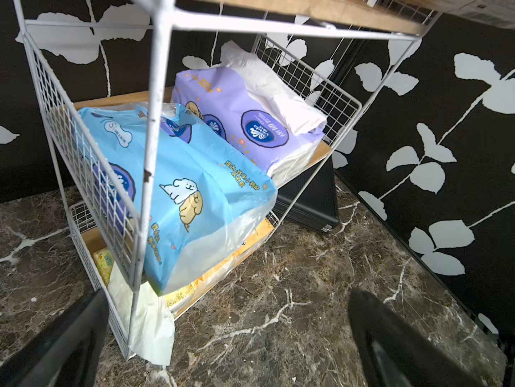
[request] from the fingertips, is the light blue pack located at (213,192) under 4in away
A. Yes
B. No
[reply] A. Yes
